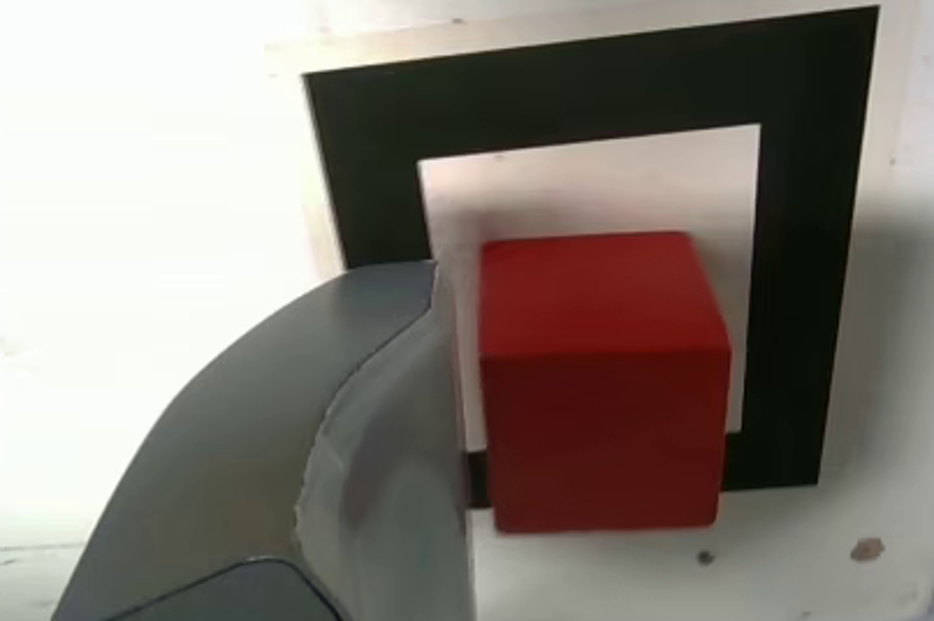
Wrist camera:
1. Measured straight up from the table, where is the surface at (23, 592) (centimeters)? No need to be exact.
0 centimeters
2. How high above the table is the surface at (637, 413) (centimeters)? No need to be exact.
4 centimeters
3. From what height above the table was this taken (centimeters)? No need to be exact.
16 centimeters
